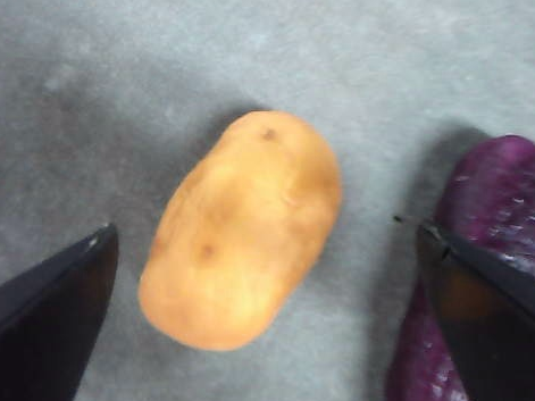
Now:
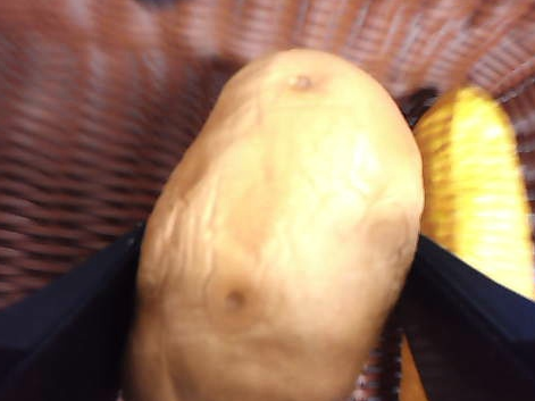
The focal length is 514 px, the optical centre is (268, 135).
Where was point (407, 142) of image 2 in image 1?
moved
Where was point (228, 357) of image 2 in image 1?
moved
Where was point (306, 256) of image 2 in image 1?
moved
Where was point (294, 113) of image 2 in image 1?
moved
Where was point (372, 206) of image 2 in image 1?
moved
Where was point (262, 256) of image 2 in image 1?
moved
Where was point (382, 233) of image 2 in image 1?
moved
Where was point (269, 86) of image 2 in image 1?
moved
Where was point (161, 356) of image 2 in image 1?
moved
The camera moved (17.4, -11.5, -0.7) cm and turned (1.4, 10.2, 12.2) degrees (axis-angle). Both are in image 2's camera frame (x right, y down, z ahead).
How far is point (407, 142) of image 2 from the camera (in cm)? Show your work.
Same point in image 1: it moved, so can't triangulate
Estimated depth ≈ 10.2 cm
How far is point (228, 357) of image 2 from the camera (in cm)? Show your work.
Same point in image 1: it moved, so can't triangulate
Estimated depth ≈ 8.3 cm
